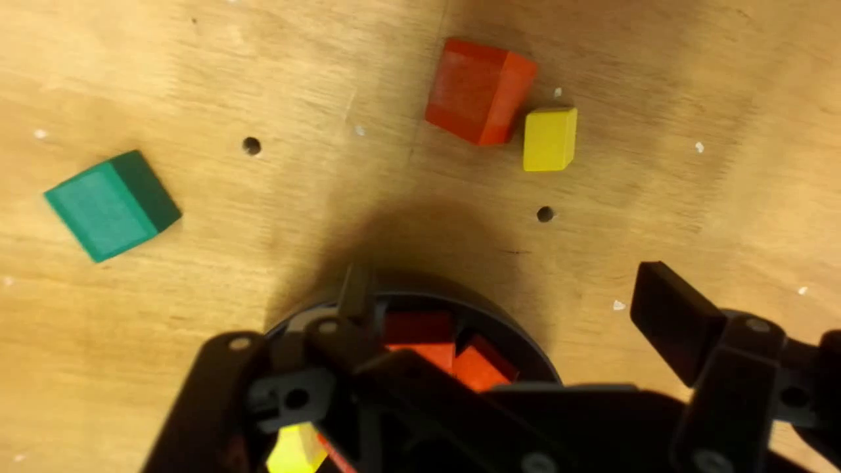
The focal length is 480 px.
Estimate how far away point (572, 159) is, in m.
0.253
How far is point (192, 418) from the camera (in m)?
0.084
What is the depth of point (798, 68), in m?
0.241
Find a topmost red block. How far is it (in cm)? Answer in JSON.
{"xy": [486, 74], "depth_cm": 20.6}
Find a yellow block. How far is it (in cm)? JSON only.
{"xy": [550, 122], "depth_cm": 22.7}
